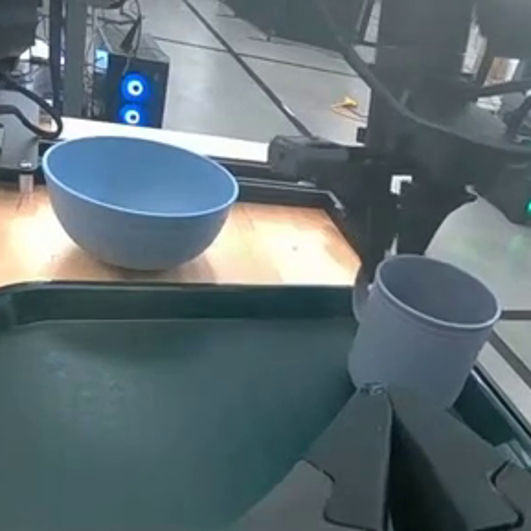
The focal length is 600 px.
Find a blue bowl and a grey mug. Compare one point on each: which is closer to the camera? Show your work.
Blue bowl: at (140, 193), depth ≈ 53.2 cm
Grey mug: at (438, 293), depth ≈ 43.2 cm
Comparison: 43.2 < 53.2
Closer: grey mug
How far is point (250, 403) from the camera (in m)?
0.391
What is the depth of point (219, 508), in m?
0.319
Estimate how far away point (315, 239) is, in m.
0.620
